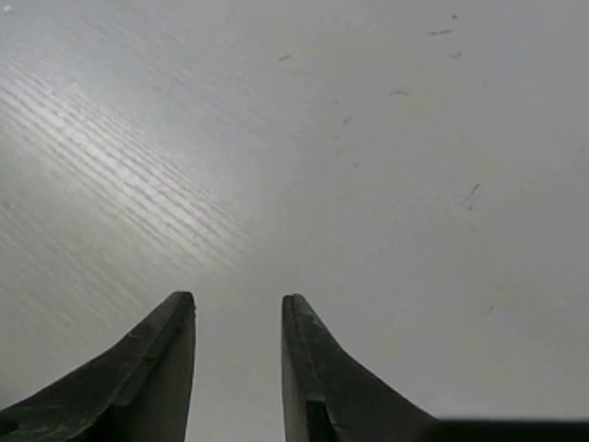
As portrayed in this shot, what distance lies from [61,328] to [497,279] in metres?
0.210

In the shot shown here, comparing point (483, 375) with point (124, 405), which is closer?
point (124, 405)

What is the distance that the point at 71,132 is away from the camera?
0.336 meters

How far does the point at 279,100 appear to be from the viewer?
337mm

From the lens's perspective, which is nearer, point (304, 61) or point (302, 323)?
point (302, 323)

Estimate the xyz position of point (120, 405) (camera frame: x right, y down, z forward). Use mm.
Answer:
(-22, 23, 83)

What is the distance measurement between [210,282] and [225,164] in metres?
0.059

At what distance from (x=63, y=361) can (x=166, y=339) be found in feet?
0.741

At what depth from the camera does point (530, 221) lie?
322 mm

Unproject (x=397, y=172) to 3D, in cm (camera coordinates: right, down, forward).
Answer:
(5.0, -2.4, 32.8)

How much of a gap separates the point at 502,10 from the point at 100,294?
0.248m

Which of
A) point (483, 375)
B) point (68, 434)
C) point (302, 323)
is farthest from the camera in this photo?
point (483, 375)

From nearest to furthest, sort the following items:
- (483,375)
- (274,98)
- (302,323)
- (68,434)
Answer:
(68,434) → (302,323) → (483,375) → (274,98)

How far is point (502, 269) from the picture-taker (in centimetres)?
31.8

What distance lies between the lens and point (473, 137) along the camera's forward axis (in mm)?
331

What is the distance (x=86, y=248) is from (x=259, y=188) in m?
0.091

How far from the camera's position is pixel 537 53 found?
33.8 cm

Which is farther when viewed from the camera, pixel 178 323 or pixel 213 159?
pixel 213 159

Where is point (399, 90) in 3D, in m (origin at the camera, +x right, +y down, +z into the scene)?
(0.052, -0.066, 0.336)

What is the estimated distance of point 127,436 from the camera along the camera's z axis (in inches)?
3.16

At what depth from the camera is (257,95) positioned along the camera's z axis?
0.337 m

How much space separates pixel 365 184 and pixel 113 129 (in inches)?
5.15

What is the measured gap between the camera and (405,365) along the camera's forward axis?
1.019 ft
